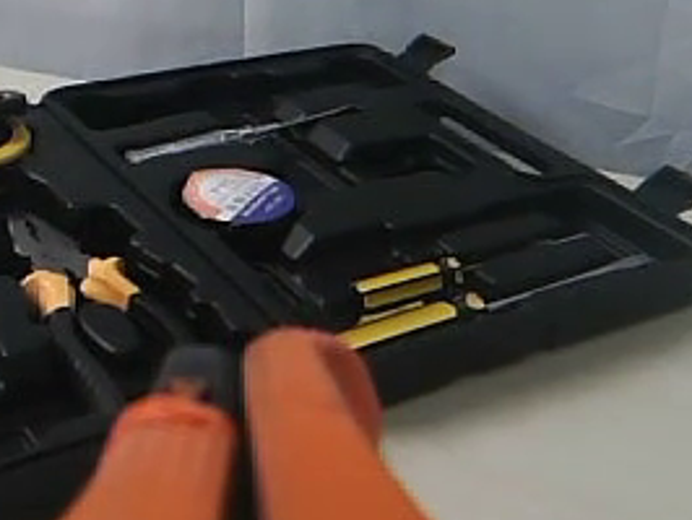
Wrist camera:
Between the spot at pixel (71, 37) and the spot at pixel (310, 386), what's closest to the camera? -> spot at pixel (310, 386)
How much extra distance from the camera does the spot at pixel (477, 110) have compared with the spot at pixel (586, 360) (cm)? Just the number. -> 15.5
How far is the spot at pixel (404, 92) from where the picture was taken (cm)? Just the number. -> 70.0
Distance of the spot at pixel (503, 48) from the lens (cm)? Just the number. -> 74.5
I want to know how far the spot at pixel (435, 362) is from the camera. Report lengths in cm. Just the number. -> 49.4
